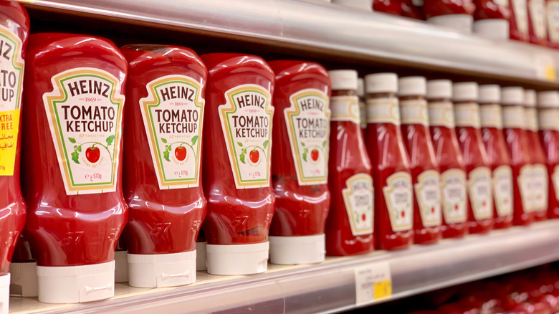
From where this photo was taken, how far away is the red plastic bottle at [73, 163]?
approx. 68.2 centimetres
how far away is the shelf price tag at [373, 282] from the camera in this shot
approx. 88.2 centimetres
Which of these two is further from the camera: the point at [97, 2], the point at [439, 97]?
the point at [439, 97]
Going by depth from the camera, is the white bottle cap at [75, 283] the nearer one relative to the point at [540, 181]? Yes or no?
yes
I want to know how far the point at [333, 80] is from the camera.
approx. 91.3 centimetres
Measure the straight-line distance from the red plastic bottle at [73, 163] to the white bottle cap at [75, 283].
approx. 8.7 centimetres
